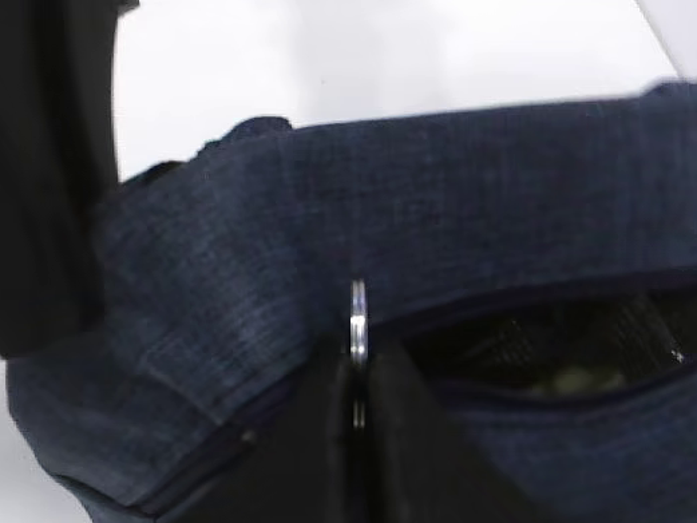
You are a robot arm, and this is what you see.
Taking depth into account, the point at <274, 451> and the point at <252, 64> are 36.6 cm apart.
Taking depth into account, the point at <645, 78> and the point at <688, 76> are 3.8 cm apart.
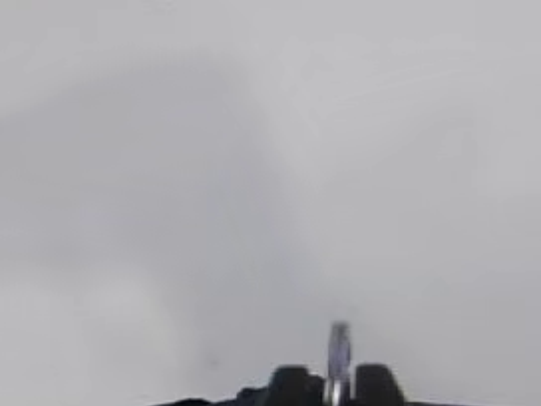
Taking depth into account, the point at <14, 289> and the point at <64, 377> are 6.2 cm apart.
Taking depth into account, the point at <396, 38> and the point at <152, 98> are 15.4 cm apart.
